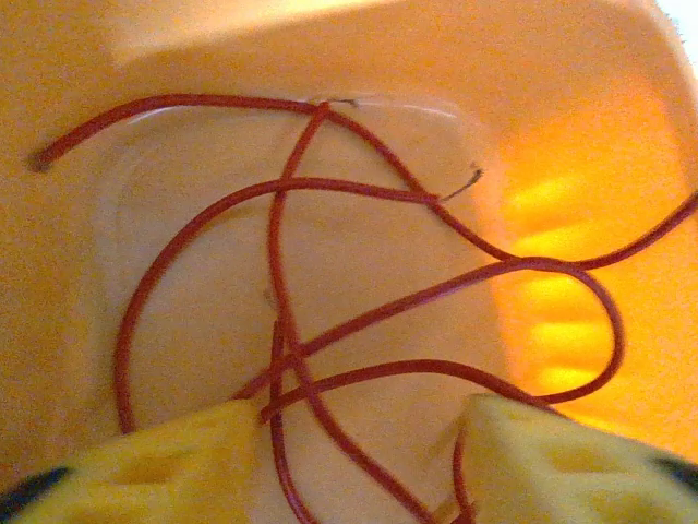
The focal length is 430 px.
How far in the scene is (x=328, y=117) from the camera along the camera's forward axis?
0.433 ft

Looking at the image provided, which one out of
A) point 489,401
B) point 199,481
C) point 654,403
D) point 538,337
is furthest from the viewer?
point 538,337

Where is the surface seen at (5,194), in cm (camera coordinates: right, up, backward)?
(-7.2, 1.4, -8.7)

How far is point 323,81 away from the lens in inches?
4.99

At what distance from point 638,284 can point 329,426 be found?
93 millimetres

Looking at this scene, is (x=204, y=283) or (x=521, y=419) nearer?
(x=521, y=419)

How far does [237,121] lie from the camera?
0.123m

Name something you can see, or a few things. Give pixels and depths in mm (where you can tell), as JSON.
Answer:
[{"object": "red cable", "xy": [286, 352]}, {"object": "orange tub", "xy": [360, 44], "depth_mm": 114}]

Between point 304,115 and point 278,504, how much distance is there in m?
0.112

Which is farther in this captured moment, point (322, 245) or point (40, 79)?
point (322, 245)

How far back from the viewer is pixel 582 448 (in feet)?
0.230

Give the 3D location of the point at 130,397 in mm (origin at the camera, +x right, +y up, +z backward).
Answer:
(-56, -34, -106)

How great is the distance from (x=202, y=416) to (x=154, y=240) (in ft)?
0.172

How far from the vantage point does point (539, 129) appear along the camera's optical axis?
5.15 inches

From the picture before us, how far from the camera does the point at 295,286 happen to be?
123 millimetres

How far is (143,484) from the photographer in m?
0.068

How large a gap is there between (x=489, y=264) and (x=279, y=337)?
0.246ft

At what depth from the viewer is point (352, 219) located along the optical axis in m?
0.132
